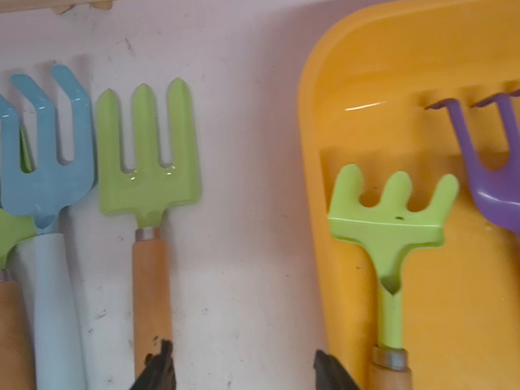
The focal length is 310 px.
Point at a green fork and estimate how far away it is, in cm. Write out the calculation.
Position in the image: (141, 192)
Edge pixels: (140, 86), (164, 340)
Size in pixels = √((164 − 140)² + (340 − 86)²) = 255 px
Physical size ≈ 16.3 cm
Distance from the camera = focal length × physical size / size in pixels = 310 × 16.3 / 255 = 19.8 cm
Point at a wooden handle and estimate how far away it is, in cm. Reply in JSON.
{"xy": [8, 357], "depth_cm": 18.4}
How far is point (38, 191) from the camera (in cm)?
21.5
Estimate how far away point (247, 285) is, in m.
0.205
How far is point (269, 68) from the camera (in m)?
0.231
